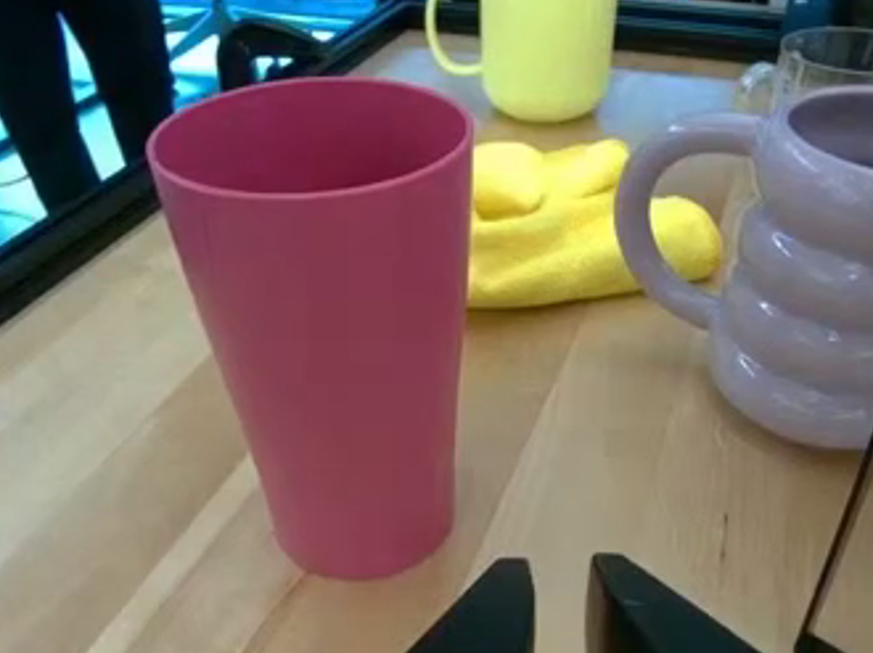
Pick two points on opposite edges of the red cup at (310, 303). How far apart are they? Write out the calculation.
Actual size ≈ 14.2 cm
Edge pixels: (310, 80), (310, 569)
Size in the image = 569 - 80 = 489 px
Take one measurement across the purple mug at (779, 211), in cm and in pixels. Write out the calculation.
Actual size ≈ 10.6 cm
Edge pixels: (716, 388), (822, 91)
Size in the image = √((822 - 716)² + (388 - 91)²) = 315 px
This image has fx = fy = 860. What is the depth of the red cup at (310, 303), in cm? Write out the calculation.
Depth = focal length · actual size / size in the image = 860 · 14.2 / 489 = 25.0 cm
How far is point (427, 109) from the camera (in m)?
0.220
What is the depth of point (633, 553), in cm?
27.5
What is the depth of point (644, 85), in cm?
60.9
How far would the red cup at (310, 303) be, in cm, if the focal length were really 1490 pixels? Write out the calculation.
Depth = focal length · actual size / size in the image = 1490 · 14.2 / 489 = 43.3 cm
